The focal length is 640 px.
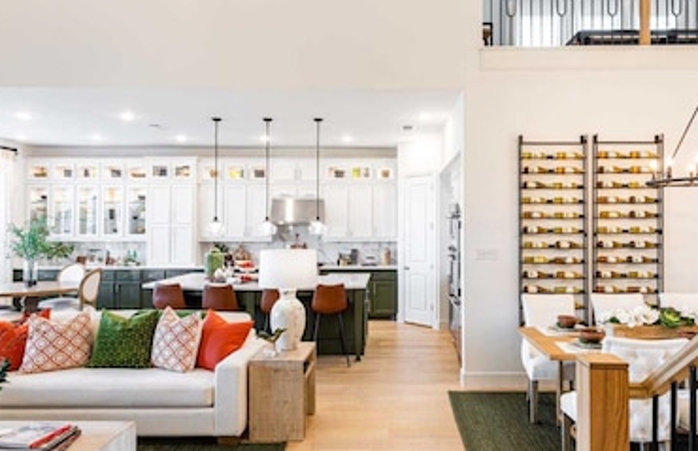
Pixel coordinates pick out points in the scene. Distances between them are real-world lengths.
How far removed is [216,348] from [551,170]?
3298 mm

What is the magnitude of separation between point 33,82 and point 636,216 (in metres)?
5.62

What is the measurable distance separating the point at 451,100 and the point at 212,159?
484 centimetres

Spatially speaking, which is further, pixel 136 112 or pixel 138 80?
pixel 136 112

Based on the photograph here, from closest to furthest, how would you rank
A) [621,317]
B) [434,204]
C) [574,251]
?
[621,317], [574,251], [434,204]

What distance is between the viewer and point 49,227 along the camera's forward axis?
992cm

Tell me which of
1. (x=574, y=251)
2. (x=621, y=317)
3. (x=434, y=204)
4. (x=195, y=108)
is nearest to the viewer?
(x=621, y=317)

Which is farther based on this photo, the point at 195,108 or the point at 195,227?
the point at 195,227

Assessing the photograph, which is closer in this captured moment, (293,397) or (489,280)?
(293,397)

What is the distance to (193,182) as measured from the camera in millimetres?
9852

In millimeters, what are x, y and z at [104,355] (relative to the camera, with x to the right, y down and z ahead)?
(-1655, 892, 4429)

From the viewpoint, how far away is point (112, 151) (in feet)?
33.0

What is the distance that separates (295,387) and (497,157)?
2.87 metres

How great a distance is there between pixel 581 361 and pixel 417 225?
25.5ft

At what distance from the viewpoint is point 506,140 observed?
18.7 ft

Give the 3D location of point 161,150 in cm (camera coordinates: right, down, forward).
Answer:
(-283, -113, 999)

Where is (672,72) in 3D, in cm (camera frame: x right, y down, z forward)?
(289, -136, 557)

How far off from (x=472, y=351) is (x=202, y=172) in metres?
5.81

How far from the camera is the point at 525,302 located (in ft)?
16.2

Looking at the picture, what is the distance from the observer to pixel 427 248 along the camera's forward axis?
914cm

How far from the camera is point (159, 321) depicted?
4.51 m

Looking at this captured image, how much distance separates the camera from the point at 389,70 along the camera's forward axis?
5.81 metres

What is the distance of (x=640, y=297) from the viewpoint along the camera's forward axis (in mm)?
4880
